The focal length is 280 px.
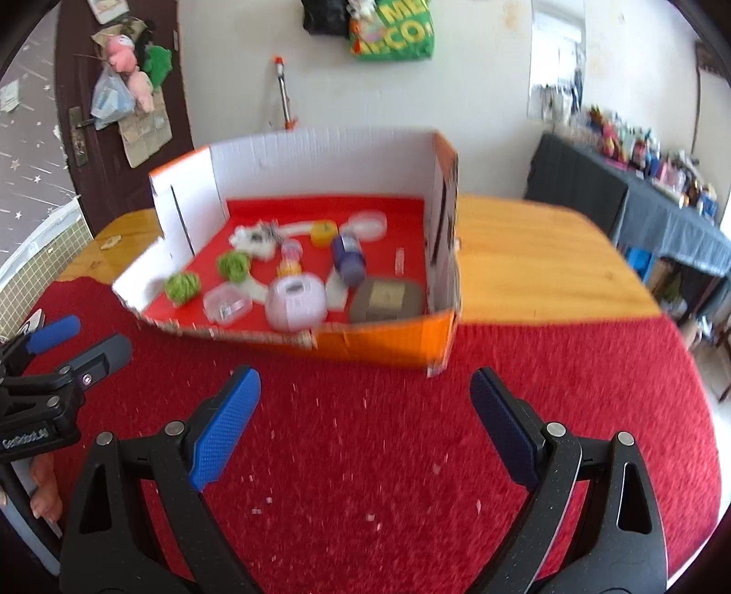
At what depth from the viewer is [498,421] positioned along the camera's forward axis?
0.08 meters

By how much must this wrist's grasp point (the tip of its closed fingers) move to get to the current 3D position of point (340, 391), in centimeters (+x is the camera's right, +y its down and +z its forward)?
(-1.3, 1.6, 3.6)

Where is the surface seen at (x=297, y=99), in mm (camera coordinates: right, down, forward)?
(-267, -885, 949)

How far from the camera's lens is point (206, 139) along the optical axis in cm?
113.0

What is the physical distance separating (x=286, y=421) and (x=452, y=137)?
1.13 meters

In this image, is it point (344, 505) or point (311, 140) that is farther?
point (311, 140)

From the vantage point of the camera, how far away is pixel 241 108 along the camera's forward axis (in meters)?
1.01

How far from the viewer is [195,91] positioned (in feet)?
3.13

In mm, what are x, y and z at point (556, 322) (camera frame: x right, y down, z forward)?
(162, 14, 190)

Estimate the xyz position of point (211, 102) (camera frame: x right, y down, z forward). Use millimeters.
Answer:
(-744, -1020, 990)

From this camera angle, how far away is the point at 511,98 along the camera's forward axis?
2.325ft

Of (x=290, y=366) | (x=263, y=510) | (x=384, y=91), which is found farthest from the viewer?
(x=384, y=91)

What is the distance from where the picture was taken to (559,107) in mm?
618

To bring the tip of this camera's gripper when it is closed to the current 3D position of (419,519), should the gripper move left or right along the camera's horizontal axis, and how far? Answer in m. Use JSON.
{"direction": "right", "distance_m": 0.028}

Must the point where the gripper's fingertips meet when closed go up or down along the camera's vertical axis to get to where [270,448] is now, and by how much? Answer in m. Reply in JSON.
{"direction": "down", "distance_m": 0.044}

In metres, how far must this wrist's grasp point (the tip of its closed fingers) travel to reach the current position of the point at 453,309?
0.06

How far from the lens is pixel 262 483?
0.12 meters

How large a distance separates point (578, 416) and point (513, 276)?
0.469 feet

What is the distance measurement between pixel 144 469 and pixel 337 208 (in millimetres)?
298

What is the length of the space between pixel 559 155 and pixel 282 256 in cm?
95.5

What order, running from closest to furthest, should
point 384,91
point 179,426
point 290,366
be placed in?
point 179,426
point 290,366
point 384,91

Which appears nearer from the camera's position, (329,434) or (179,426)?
(179,426)

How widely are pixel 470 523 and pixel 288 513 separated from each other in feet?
0.30

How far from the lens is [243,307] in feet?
0.68

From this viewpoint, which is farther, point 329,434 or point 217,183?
point 217,183

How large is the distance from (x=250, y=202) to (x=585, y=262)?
1.337 ft

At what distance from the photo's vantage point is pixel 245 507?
0.367 ft
